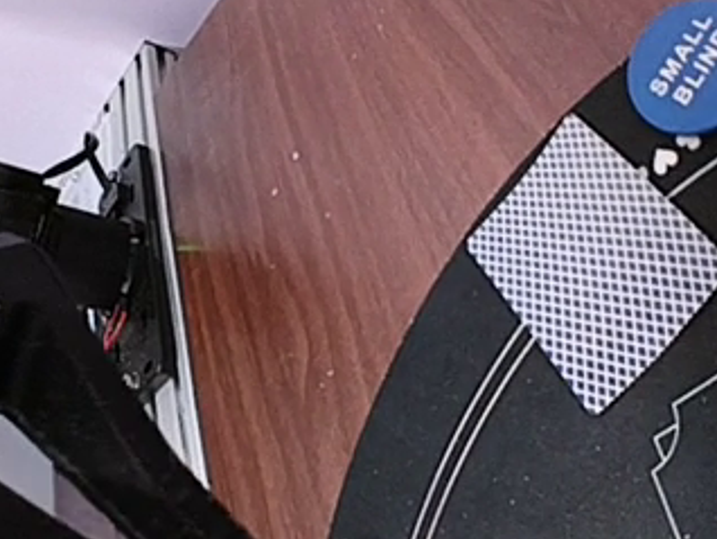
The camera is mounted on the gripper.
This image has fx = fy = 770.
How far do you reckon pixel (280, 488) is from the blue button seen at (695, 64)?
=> about 24.3 cm
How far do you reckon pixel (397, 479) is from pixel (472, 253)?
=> about 8.7 cm
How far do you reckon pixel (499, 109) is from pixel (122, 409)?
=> about 22.2 cm
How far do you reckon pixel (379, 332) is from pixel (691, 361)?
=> about 13.8 cm
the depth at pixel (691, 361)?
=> about 20.3 cm
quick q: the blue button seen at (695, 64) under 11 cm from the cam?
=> no
